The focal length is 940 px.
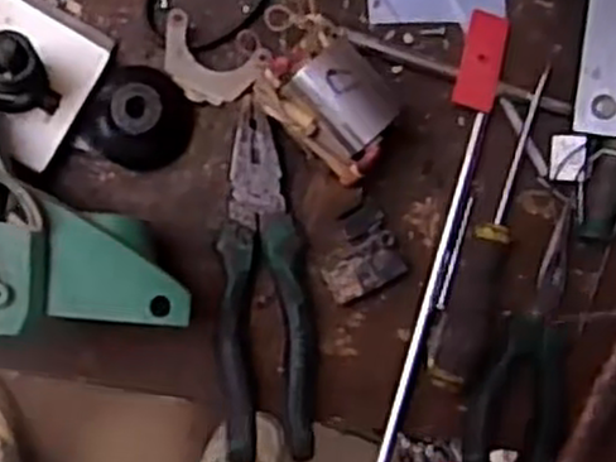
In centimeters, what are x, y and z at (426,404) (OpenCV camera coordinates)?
(6.6, 9.8, 53.9)

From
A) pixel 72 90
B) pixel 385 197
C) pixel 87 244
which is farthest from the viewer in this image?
pixel 385 197

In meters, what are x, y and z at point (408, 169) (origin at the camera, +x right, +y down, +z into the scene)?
(0.057, -0.035, 0.542)

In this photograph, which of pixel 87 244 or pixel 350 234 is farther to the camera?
pixel 350 234

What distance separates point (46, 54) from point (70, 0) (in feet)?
0.138

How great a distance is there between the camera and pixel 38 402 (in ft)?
4.122

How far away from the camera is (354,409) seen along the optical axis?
0.528 metres

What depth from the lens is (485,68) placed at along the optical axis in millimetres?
538

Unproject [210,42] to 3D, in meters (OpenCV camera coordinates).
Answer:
(-0.055, -0.105, 0.518)

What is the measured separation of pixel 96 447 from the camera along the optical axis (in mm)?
1249

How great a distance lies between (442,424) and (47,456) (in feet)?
2.813

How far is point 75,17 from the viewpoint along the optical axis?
506 millimetres

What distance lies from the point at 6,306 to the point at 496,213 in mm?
277

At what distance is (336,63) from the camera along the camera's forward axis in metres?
0.479

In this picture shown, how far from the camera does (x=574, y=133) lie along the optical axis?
1.778 feet

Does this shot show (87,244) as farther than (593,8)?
No

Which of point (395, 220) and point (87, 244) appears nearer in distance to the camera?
point (87, 244)

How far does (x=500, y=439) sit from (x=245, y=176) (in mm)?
215

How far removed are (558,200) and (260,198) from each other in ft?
0.565

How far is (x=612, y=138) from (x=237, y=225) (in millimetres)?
217

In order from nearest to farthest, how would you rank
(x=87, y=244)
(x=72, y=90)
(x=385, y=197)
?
(x=87, y=244) → (x=72, y=90) → (x=385, y=197)

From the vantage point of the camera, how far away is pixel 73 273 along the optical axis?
42.2 centimetres

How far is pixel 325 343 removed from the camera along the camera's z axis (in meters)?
0.525
